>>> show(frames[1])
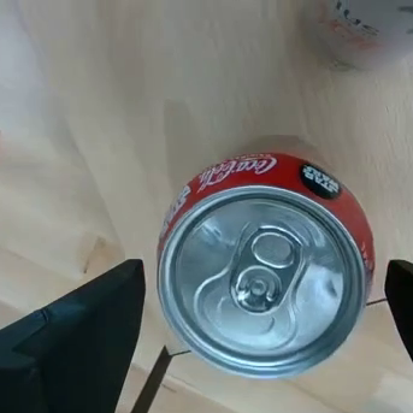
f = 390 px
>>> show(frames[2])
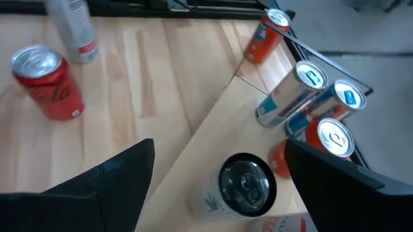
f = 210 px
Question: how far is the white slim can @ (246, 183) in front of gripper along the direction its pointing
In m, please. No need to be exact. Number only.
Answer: 0.05

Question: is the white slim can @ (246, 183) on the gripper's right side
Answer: Yes

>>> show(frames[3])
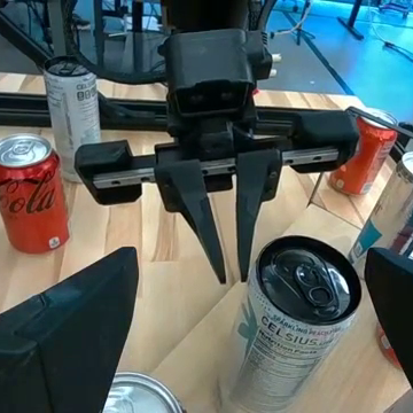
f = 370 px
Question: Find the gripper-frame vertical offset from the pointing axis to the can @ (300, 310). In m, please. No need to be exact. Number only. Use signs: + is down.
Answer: +0.05

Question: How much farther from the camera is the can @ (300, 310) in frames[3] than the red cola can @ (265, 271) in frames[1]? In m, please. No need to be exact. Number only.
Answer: 0.07

